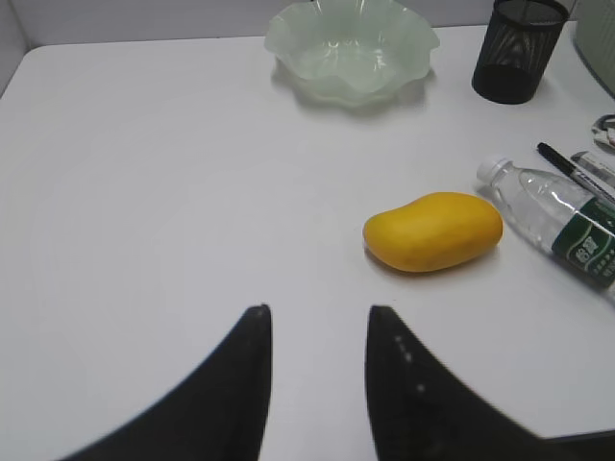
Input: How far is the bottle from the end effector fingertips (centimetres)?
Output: 35.7 centimetres
